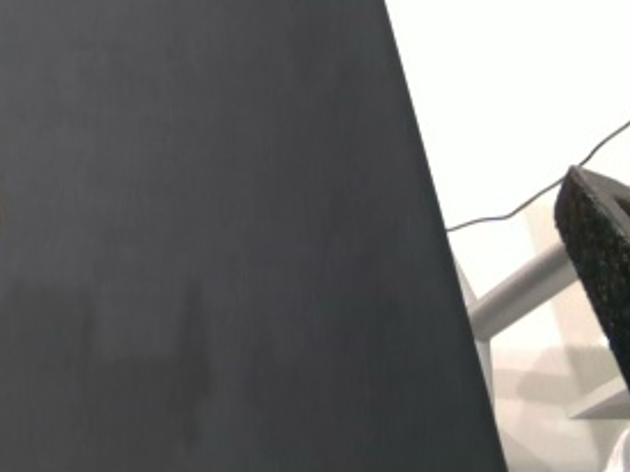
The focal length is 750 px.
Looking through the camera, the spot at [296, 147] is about 51.0 cm away.
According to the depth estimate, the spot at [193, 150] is 47.8 cm from the camera.
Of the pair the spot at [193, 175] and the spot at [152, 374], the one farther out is the spot at [193, 175].
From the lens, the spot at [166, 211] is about 44.9 cm away.
